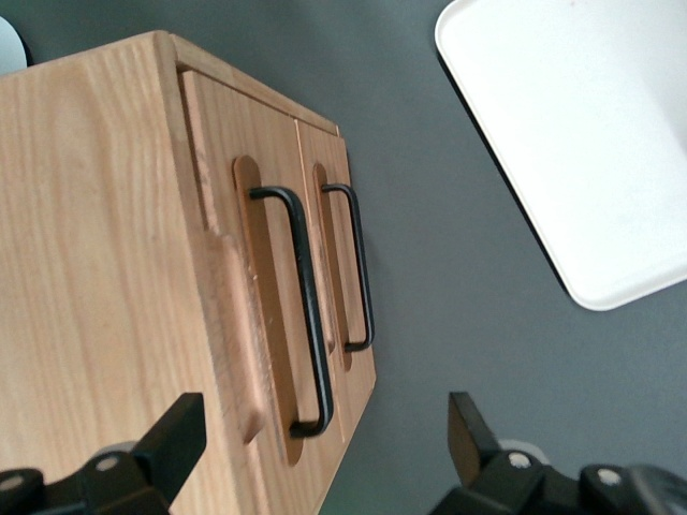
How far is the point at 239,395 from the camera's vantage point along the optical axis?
9.67 inches

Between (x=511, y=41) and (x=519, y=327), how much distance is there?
329mm

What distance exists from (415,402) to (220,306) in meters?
0.394

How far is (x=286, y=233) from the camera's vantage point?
1.012 ft

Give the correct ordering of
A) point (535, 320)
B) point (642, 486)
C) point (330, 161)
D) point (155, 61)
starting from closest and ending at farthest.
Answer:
point (642, 486) → point (155, 61) → point (330, 161) → point (535, 320)

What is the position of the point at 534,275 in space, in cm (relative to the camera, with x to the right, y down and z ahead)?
(21.9, 2.0, 48.7)

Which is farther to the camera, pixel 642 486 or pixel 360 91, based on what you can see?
pixel 360 91

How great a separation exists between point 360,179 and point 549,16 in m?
0.269

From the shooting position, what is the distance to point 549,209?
1.539 ft

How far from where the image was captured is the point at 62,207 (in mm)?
235

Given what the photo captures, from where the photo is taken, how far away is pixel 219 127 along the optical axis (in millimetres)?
244

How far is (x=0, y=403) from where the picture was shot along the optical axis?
275 millimetres

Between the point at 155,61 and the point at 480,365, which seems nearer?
the point at 155,61

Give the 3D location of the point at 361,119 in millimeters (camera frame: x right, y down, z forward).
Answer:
(16, -171, 509)

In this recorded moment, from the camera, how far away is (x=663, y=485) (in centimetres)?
8.7

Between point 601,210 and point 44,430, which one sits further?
point 601,210

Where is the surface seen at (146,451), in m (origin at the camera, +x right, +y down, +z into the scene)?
(-0.052, 0.050, 0.106)

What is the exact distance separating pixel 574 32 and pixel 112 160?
18.24 inches

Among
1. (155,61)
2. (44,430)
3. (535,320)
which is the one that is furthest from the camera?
(535,320)

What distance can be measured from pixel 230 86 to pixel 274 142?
0.196 feet

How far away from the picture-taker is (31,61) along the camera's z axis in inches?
24.13

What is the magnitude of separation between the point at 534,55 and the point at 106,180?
44.0cm

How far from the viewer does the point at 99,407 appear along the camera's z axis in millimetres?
252
